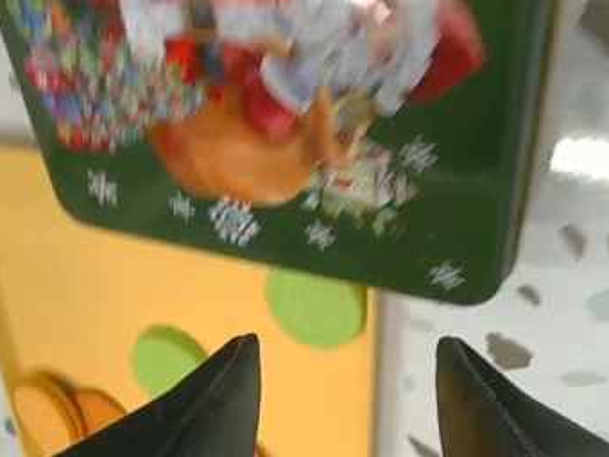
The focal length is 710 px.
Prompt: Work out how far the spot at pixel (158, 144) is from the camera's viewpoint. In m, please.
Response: Approximately 0.231 m.

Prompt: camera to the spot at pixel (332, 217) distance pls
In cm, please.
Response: Roughly 21.7 cm.

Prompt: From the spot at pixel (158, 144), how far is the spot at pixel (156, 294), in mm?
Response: About 124 mm apart.

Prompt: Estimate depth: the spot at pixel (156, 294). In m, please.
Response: Roughly 0.338 m from the viewpoint.

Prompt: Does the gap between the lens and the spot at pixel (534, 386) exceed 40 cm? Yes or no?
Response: no

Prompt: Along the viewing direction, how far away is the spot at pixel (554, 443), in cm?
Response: Depth: 8.5 cm.

